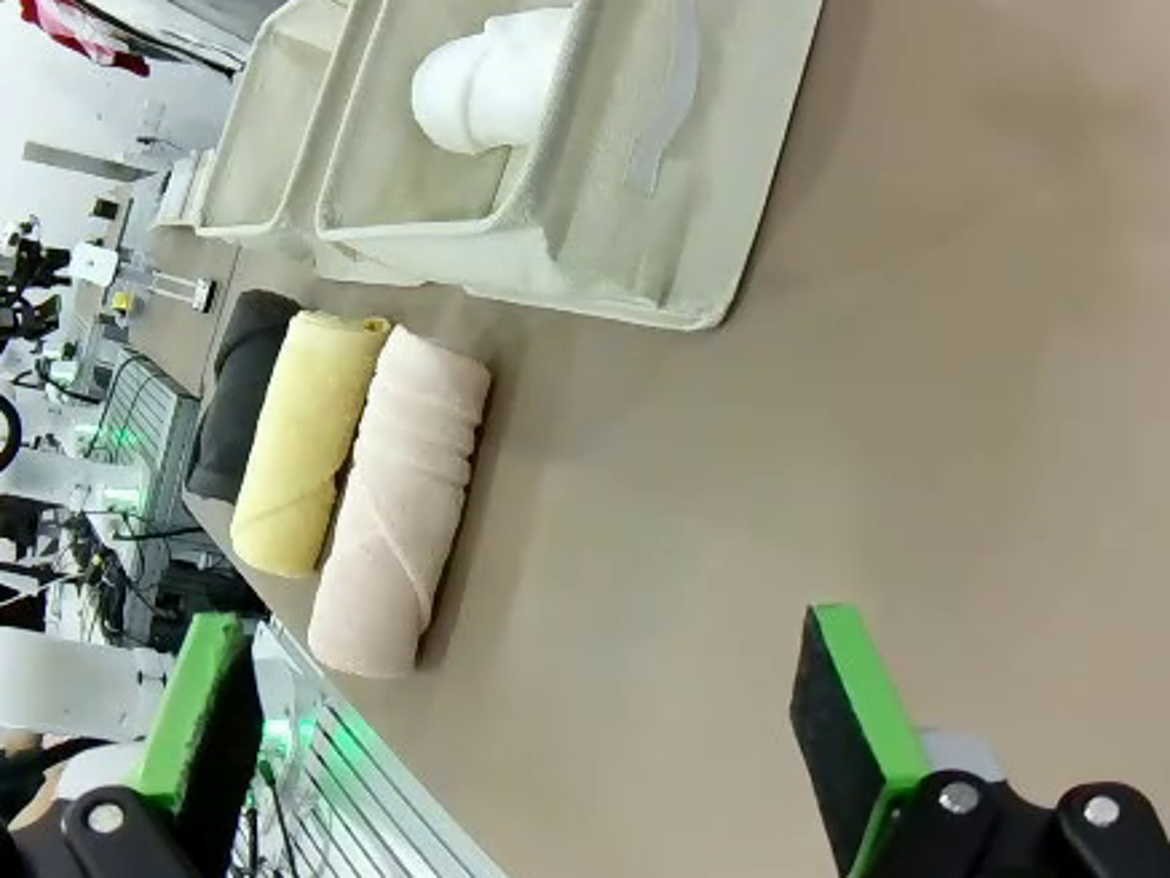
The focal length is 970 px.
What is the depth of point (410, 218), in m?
0.643
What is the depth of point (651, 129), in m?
0.423
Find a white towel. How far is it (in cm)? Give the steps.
Pixel: (402, 509)
Edges: (357, 672), (442, 349)
Apparent size = √((442 − 357)² + (672 − 349)²) = 334 px
Real size ≈ 20.8 cm
Depth = focal length × real size / apparent size = 970 × 20.8 / 334 = 60.4 cm
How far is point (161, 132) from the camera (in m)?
5.277
